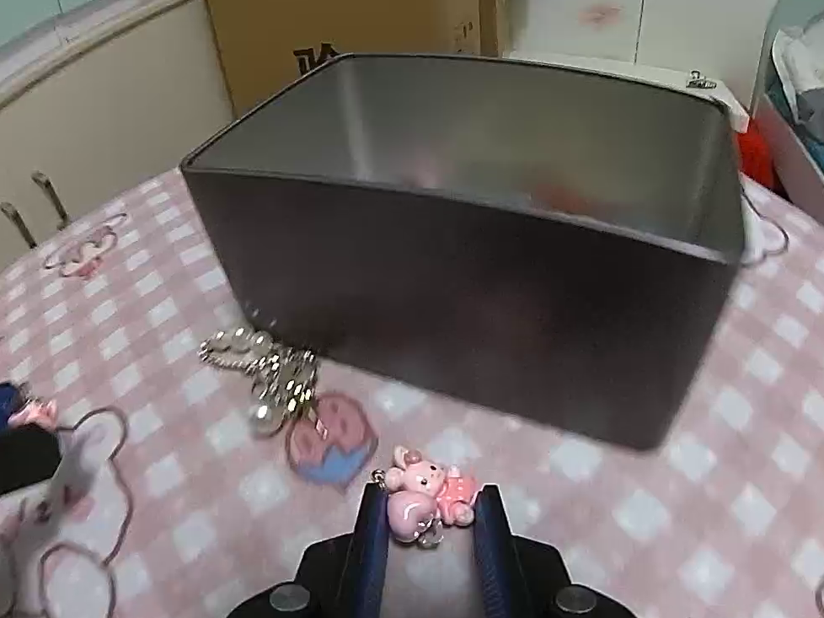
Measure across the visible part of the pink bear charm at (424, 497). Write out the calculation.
True size ≈ 2.1 cm
Edge pixels: (406, 543), (438, 465)
Apparent size = √((438 − 406)² + (543 − 465)²) = 84 px
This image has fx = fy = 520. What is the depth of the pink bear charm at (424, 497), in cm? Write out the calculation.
Distance from the camera = focal length × true size / apparent size = 520 × 2.1 / 84 = 13.0 cm
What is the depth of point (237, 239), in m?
0.14
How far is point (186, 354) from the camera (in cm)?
17.2
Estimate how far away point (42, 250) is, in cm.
23.4
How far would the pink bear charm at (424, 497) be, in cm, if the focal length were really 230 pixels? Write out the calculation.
Distance from the camera = focal length × true size / apparent size = 230 × 2.1 / 84 = 5.8 cm
